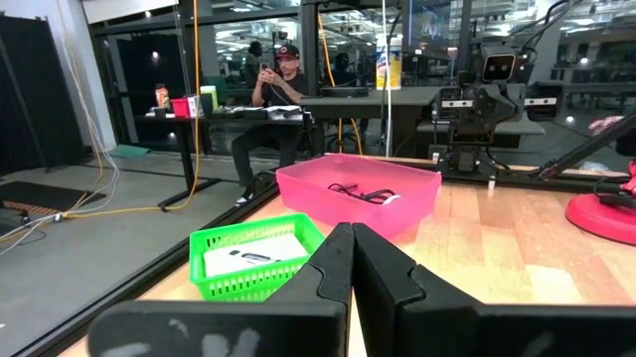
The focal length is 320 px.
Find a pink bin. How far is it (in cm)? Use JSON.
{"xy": [385, 216], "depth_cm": 45.6}
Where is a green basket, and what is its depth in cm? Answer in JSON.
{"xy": [245, 286], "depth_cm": 33.6}
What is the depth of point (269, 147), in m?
2.840
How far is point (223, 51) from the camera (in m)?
3.762
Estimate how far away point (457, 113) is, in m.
0.543
